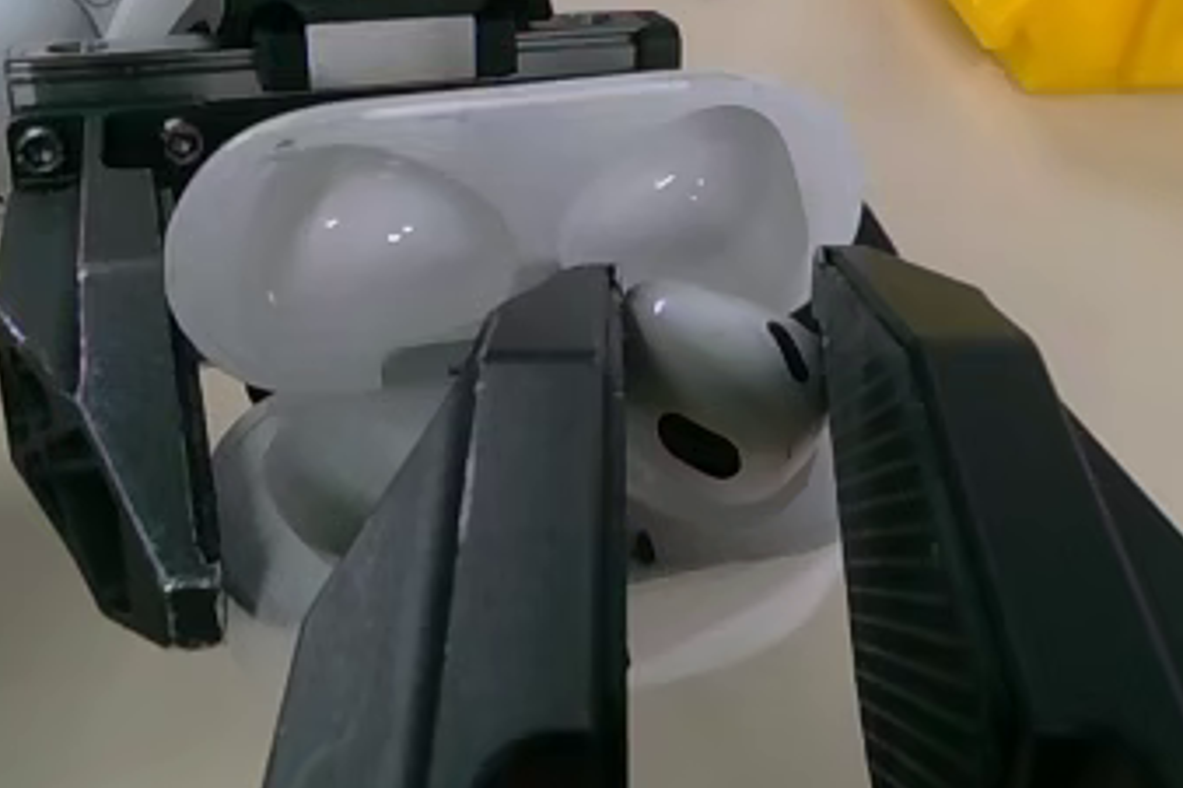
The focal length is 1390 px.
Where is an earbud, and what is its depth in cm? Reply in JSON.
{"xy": [726, 376], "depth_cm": 10.1}
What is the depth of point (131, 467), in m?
0.114
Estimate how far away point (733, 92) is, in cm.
11.5
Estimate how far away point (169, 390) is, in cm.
12.1
